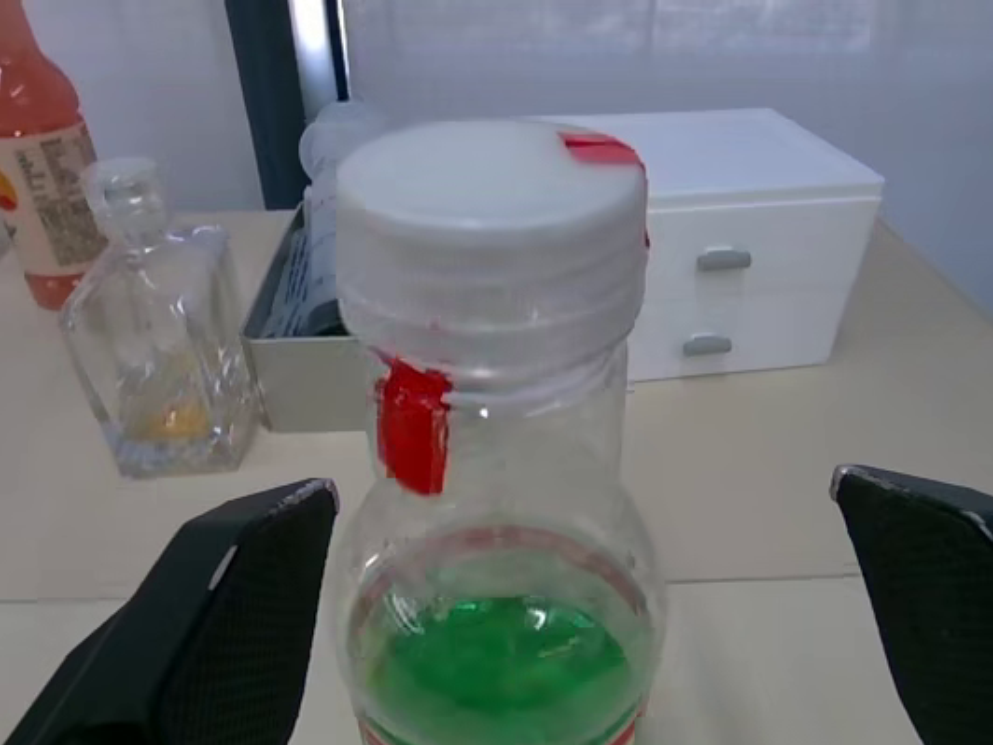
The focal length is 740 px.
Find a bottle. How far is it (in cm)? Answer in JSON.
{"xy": [12, 98], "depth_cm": 39.4}
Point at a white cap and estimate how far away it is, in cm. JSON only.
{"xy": [491, 253], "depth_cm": 7.0}
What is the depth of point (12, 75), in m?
0.393
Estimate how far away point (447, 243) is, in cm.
7.0
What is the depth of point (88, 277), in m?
0.303
